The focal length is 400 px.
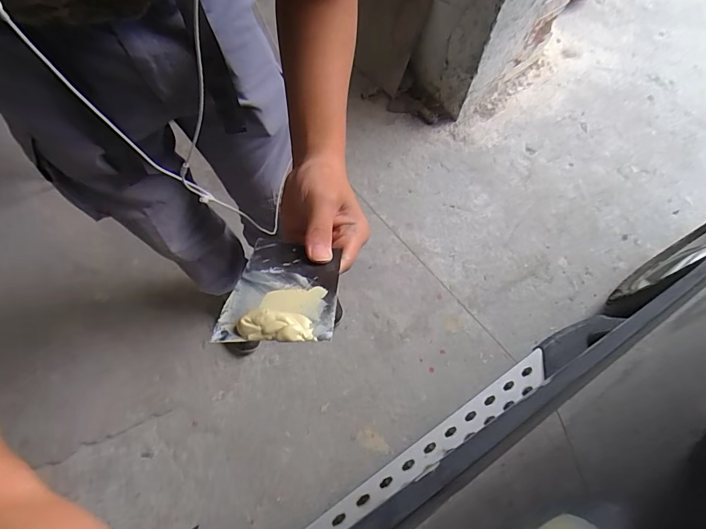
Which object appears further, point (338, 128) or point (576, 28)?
point (576, 28)

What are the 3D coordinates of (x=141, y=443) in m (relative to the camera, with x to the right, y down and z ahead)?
(-0.523, 0.445, 0.997)

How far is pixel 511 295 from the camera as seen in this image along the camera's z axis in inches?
46.93

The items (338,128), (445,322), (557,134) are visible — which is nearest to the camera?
(338,128)

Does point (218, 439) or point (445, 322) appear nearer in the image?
point (218, 439)

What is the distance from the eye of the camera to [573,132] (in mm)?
1436

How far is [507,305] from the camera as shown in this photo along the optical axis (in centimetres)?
118.7

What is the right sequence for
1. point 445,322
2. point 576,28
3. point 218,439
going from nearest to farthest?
point 218,439
point 445,322
point 576,28

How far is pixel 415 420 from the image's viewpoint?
41.25 inches

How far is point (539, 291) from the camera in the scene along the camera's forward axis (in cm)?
119.6

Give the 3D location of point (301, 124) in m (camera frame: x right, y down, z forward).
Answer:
(-0.051, -0.140, 0.405)

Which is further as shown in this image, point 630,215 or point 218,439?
point 630,215

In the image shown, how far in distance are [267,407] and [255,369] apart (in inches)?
4.10

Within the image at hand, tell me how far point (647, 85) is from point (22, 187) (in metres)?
2.27

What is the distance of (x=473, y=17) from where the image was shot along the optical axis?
1.14 meters

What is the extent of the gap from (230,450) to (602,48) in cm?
194.4

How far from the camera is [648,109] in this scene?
1.48 metres

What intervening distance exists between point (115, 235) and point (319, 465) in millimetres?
891

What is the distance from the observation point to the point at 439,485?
1.487ft

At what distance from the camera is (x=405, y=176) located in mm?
1353

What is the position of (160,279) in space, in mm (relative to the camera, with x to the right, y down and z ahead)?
(-561, 45, 1172)

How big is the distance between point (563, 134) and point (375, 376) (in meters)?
1.09

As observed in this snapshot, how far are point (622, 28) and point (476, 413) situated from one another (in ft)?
5.70
